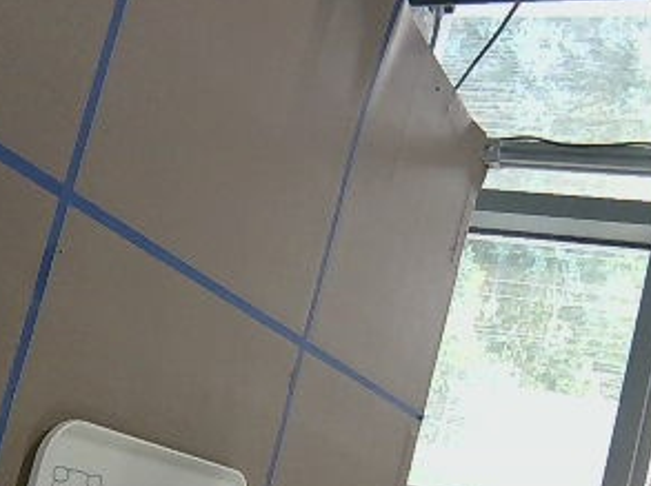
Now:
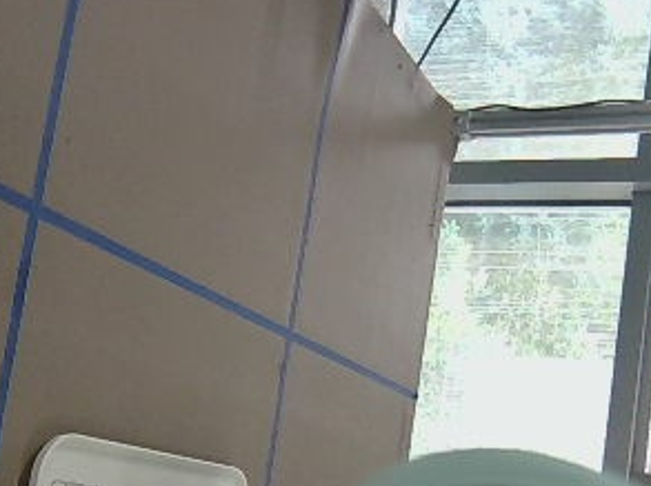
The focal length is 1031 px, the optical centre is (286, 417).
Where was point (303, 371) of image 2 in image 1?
[313, 382]
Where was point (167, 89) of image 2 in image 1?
[207, 89]
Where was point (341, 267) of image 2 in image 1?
[359, 282]
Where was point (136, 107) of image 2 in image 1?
[175, 103]
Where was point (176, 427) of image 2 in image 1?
[182, 424]
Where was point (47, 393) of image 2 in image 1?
[59, 379]
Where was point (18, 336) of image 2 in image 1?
[36, 318]
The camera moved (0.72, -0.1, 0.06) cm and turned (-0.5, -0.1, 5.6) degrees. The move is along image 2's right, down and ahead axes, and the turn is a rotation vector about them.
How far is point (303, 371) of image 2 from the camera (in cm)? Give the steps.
Same point in image 1: (313, 382)
Lens distortion: small
Corrected for the turn = (313, 382) rotated by (0.5, 0.1, -5.6) degrees = (311, 370)
Parallax in x = 311 − 303 = 8 px, too small to triangulate
Depth by eye ≈ 111.4 cm
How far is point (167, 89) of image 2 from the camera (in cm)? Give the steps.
Same point in image 1: (207, 89)
Lens distortion: small
Corrected for the turn = (207, 89) rotated by (0.5, 0.1, -5.6) degrees = (176, 88)
Parallax in x = 176 − 167 = 9 px, too small to triangulate
Depth by eye ≈ 84.6 cm
